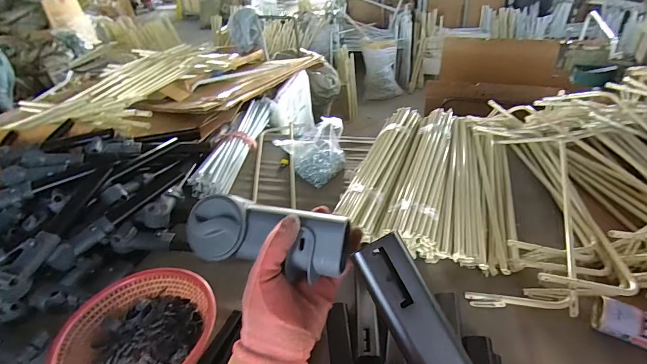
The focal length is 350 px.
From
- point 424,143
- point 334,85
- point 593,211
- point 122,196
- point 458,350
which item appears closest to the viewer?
point 458,350

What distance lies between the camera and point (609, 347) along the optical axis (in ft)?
2.140

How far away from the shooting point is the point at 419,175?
1.050 meters

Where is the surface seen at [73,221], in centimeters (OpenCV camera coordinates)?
(-65.5, 10.4, 92.8)

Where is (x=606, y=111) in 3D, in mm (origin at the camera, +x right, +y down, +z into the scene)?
(927, -230, 1162)

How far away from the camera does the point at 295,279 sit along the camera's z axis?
0.342 metres

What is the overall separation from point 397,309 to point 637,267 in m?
0.759

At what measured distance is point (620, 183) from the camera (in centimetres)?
95.3

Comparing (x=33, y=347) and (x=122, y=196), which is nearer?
(x=33, y=347)

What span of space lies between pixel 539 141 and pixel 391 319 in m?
1.109

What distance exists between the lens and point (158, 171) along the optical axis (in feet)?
3.867

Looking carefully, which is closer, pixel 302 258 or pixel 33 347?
pixel 302 258

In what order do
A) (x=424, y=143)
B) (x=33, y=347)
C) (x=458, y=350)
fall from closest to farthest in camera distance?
(x=458, y=350) → (x=33, y=347) → (x=424, y=143)

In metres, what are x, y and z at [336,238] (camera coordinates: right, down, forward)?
(0.012, 0.050, 0.319)

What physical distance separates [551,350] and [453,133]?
2.391 ft

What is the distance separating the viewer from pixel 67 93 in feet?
6.466

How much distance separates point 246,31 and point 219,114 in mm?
1012

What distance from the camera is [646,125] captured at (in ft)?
3.437

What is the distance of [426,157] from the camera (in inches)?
43.87

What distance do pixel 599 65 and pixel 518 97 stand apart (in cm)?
59.2

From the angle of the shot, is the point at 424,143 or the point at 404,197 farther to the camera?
the point at 424,143

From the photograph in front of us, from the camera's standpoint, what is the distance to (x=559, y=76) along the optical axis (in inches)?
60.34

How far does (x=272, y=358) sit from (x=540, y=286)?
70.5 centimetres
